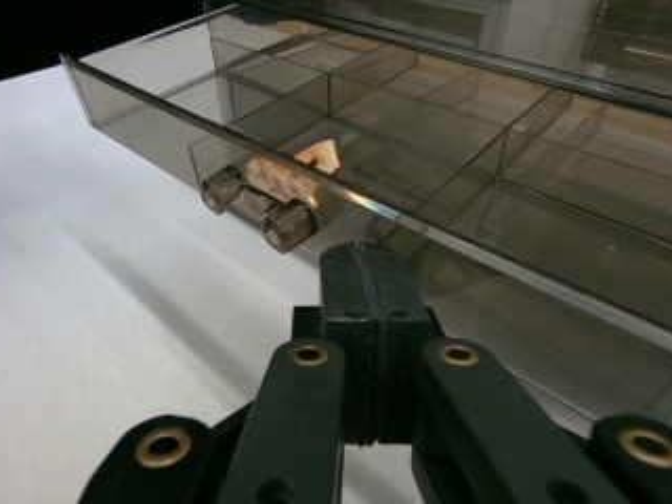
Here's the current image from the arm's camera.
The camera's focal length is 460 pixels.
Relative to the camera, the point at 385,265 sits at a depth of 9.3 cm.
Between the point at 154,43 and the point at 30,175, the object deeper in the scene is the point at 30,175.
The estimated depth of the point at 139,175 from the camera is 28.5 cm.
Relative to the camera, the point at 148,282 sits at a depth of 21.4 cm.
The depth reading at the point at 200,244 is 23.5 cm.
